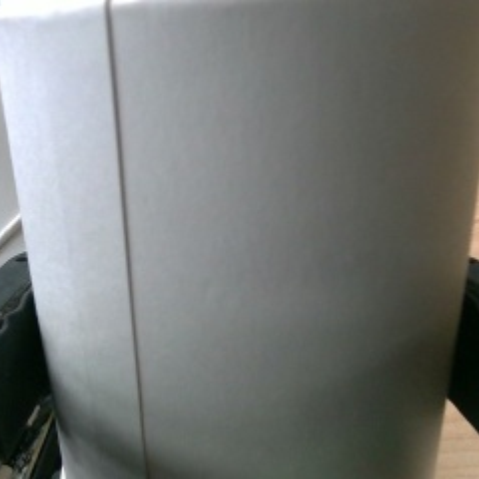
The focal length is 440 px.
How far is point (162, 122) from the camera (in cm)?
5.0
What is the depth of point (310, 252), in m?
0.053
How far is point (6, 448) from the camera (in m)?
0.069
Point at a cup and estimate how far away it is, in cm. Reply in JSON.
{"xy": [258, 240], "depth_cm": 5.3}
